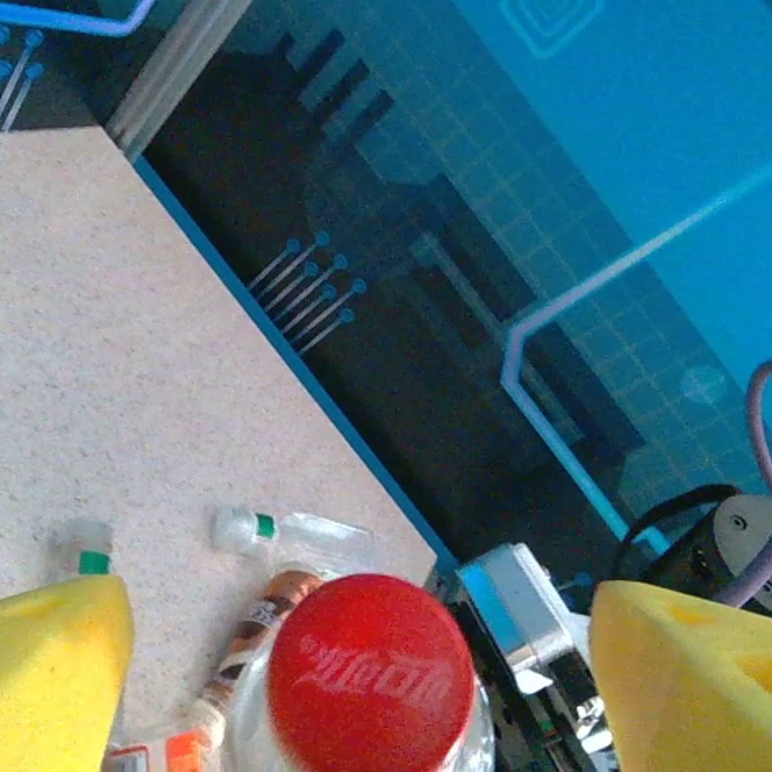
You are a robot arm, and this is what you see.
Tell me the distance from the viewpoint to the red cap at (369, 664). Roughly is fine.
Approximately 9 cm.
